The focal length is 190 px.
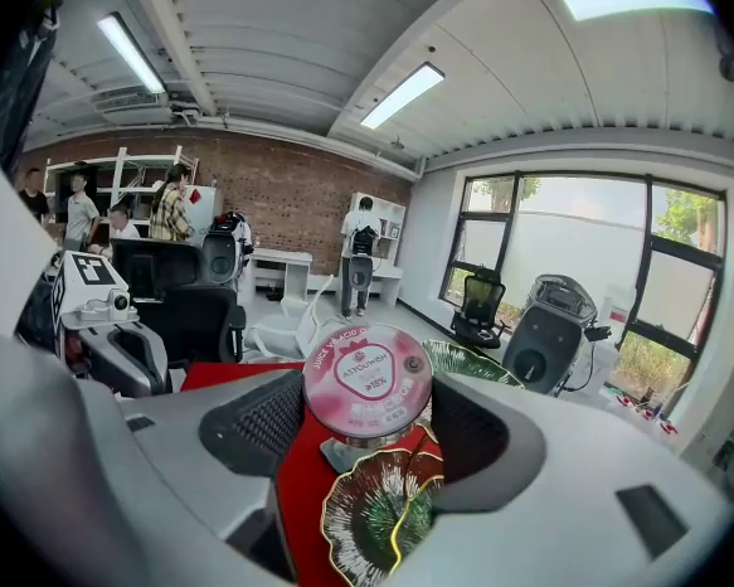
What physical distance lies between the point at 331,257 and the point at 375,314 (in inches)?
53.21

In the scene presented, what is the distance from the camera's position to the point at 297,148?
8.450ft

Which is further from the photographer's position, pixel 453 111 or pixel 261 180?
pixel 261 180

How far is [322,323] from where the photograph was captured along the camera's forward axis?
102.12 inches

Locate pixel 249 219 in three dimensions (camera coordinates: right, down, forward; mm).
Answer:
(-1917, -1173, 2685)

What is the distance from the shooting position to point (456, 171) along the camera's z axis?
8.737ft

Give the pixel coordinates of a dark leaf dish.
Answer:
(369, 528)

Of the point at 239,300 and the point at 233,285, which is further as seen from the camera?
the point at 239,300

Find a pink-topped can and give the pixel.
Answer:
(368, 369)

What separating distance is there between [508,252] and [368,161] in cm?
274.1

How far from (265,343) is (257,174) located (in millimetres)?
2798

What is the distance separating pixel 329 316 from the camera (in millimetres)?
2806

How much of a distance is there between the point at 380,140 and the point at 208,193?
2.83m

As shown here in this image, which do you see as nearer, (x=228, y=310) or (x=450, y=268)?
(x=228, y=310)

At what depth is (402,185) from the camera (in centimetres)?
358.8

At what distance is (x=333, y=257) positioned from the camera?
3.54 metres

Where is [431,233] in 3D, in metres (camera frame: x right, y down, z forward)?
(1.165, -1.076, 3.234)

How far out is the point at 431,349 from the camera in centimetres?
24.6

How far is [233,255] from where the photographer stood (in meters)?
1.47
